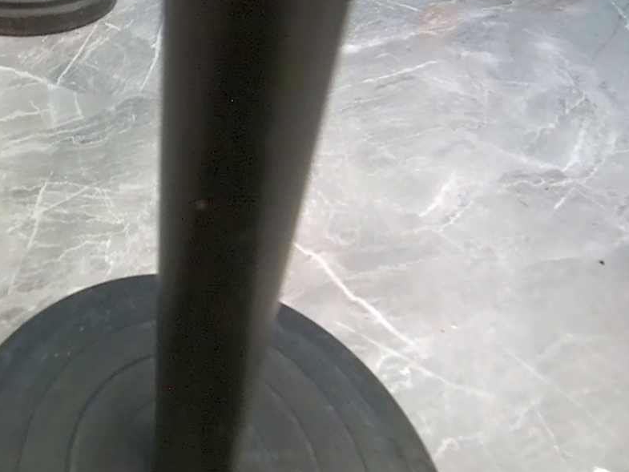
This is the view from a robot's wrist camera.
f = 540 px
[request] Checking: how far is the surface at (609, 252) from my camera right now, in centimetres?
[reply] 23.6 cm.
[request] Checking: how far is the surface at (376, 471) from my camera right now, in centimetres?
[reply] 11.8 cm.
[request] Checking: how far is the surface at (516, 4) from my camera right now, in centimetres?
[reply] 40.8 cm.
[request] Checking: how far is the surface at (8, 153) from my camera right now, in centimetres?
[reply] 18.4 cm.
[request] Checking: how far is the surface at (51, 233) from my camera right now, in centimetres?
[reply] 16.5 cm.
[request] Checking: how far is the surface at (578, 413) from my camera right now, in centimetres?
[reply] 17.9 cm.
